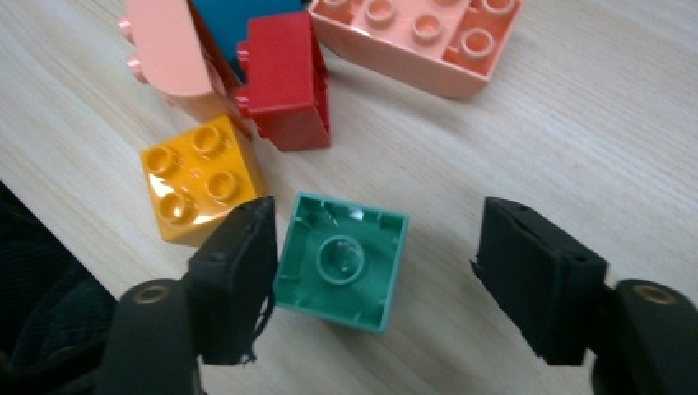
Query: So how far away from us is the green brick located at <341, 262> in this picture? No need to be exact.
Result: 10 cm
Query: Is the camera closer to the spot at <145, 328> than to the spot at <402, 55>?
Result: yep
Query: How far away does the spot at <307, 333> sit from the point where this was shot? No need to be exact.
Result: 11 cm
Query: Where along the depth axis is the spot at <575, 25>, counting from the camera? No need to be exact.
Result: 13 cm
